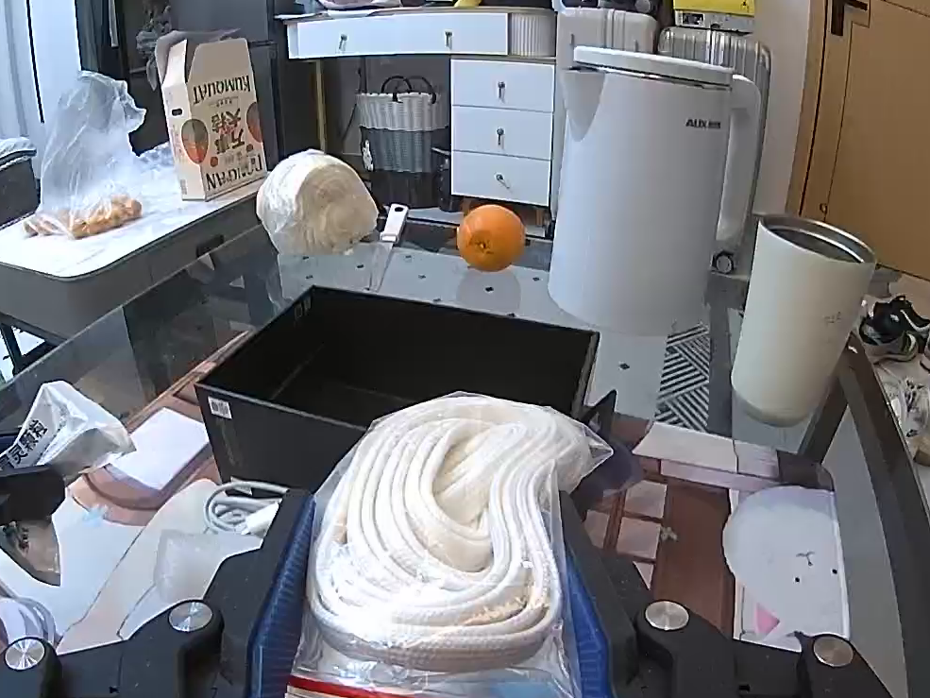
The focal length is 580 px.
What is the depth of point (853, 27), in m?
1.377
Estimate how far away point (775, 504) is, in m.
0.286
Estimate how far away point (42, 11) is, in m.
2.187
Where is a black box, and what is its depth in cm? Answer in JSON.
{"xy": [339, 361], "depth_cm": 37.4}
